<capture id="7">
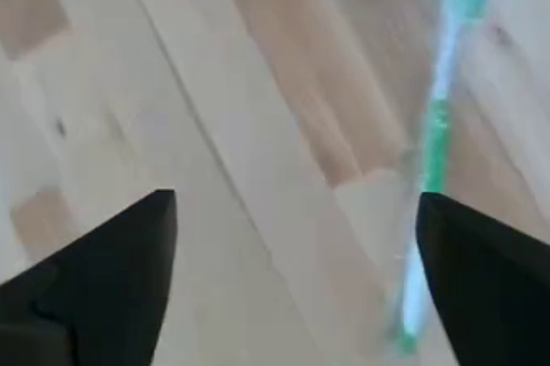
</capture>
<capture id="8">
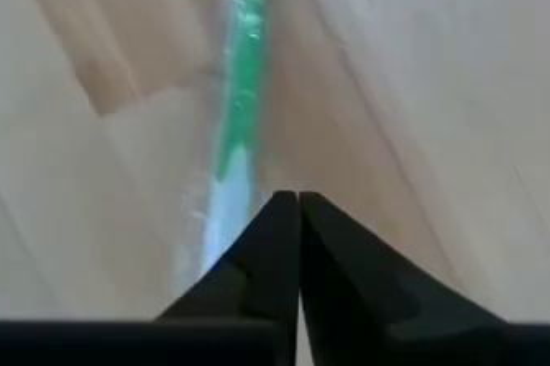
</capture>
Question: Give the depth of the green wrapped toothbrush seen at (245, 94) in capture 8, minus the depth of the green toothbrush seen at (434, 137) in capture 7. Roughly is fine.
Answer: -3 inches

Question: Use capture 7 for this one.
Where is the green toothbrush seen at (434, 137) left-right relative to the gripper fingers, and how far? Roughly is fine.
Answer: right by 3 inches

